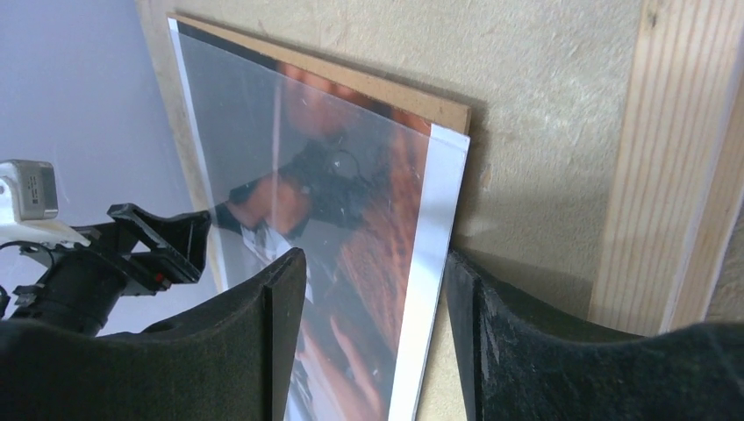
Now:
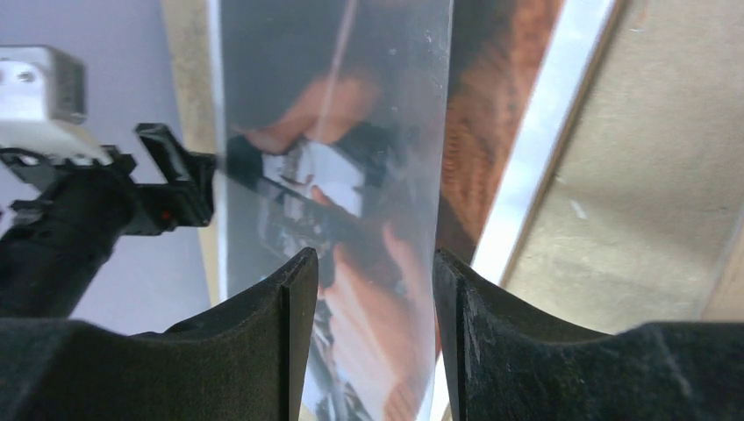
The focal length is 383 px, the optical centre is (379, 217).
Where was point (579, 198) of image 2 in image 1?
hidden
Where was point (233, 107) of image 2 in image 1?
[215, 179]
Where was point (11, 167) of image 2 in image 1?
[25, 254]
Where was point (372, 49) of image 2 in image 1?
[296, 165]
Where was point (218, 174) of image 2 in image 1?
[213, 228]
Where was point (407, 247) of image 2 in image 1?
[348, 341]
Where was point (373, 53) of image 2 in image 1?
[297, 168]
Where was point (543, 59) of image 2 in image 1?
[418, 216]
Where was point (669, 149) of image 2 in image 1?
hidden
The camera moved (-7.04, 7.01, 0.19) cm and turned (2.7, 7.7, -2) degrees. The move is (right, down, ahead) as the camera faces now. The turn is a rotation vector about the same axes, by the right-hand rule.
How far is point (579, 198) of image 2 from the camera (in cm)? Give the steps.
In image 1: hidden, so can't triangulate
Depth ≈ 15.7 cm
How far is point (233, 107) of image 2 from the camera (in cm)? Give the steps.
In image 1: (215, 179)
Lens distortion: small
Without the rotation = (215, 179) rotated by (-2.7, -7.7, 2) degrees = (152, 188)
Disparity in x = 152 − 233 = -81 px
Pixels from centre = 152 − 379 = -227 px
Depth = (focal length × move right − pixels from centre × move ahead) ÷ disparity = (383 × (-7.04) − (-227) × 0.19) ÷ (-81) = (-2696.32 − (-43.13)) ÷ (-81) = -2653.19 ÷ (-81) = 32.8 cm
